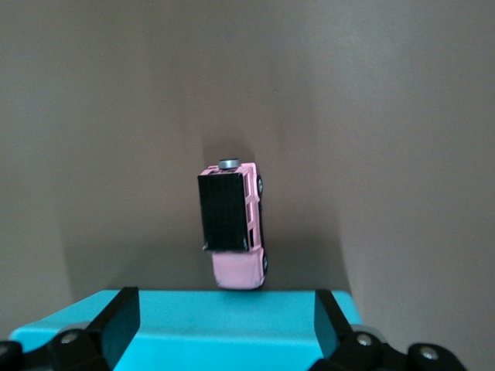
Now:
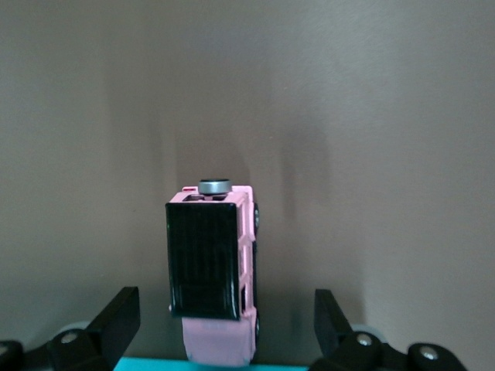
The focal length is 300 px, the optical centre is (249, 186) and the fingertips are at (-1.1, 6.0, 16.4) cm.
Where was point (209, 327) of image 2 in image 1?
[231, 259]
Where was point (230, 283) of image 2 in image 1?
[241, 226]
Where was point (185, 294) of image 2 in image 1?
[212, 235]
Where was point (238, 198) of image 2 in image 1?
[244, 170]
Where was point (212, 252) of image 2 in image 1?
[228, 206]
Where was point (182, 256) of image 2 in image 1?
[209, 209]
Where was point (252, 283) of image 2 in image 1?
[259, 229]
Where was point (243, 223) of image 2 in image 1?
[248, 187]
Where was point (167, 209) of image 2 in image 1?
[198, 179]
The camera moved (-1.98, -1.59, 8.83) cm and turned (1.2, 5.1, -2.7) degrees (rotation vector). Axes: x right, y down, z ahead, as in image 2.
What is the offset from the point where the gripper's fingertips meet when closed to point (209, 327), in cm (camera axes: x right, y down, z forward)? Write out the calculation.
Match in image 1: (231, 259)
Lens distortion: small
Without the rotation = (231, 259) rotated by (-1.2, -5.1, 2.7) degrees = (200, 265)
Disparity in y = 265 - 327 = -62 px
Pixels from centre = 265 - 186 = 79 px
Depth = (focal length * move down - pixels from centre * move ahead) / disparity = (300 * (-1.59) - 79 * 8.83) / (-62) = (-477 - 697.57) / (-62) = -1174.57 / (-62) = 18.9 cm
Right of the camera = (x - centre x) * depth / focal length = (209 - 249) * 18.9 / 300 = -2.5 cm
Down from the camera = (y - centre y) * depth / focal length = (327 - 186) * 18.9 / 300 = 8.9 cm
From the fingertips = (right, down, depth) - fingertips = (-2.5, 8.9, 18.9) - (-1.1, 6.0, 16.4) = (-1.4, 2.9, 2.5) cm
If I closed now, would that point be between the fingertips? no
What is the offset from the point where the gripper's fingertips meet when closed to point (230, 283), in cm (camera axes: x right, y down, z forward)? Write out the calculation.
Match in image 1: (241, 226)
Lens distortion: small
Without the rotation = (241, 226) rotated by (-1.2, -5.1, 2.7) degrees = (212, 232)
Disparity in y = 232 - 283 = -51 px
Pixels from centre = 232 - 186 = 46 px
Depth = (focal length * move down - pixels from centre * move ahead) / disparity = (300 * (-1.59) - 46 * 8.83) / (-51) = (-477 - 406.18) / (-51) = -883.18 / (-51) = 17.3 cm
Right of the camera = (x - centre x) * depth / focal length = (230 - 249) * 17.3 / 300 = -1.1 cm
Down from the camera = (y - centre y) * depth / focal length = (283 - 186) * 17.3 / 300 = 5.6 cm
From the fingertips = (right, down, depth) - fingertips = (-1.1, 5.6, 17.3) - (-1.1, 6.0, 16.4) = (0.0, -0.4, 0.9) cm
If I closed now, would that point be between the fingertips? maybe
